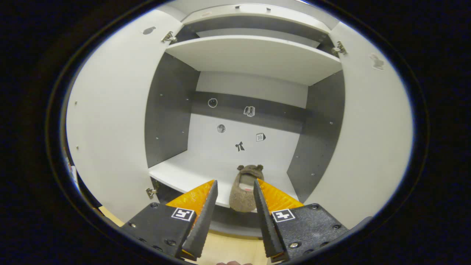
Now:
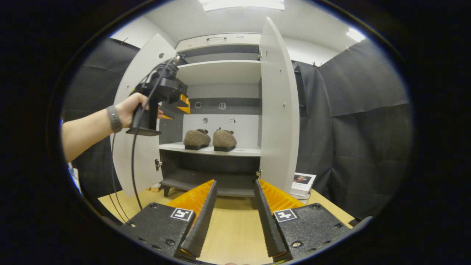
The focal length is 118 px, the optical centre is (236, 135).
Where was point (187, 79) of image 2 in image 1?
[200, 61]
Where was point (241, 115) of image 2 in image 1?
[275, 130]
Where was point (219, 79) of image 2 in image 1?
[251, 69]
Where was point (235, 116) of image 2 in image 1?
[266, 129]
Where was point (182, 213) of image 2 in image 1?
on the gripper
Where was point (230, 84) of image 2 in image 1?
[267, 77]
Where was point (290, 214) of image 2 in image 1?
on the gripper
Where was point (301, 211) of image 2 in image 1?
on the gripper
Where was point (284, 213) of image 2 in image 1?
on the gripper
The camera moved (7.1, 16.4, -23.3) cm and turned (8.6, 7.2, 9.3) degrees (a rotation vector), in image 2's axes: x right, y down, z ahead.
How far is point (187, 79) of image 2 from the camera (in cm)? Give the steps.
Same point in image 1: (200, 61)
Lens distortion: too large to triangulate
Depth ≈ 60.1 cm
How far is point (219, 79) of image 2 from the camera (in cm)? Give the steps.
Same point in image 1: (251, 69)
Lens distortion: too large to triangulate
Depth ≈ 63.3 cm
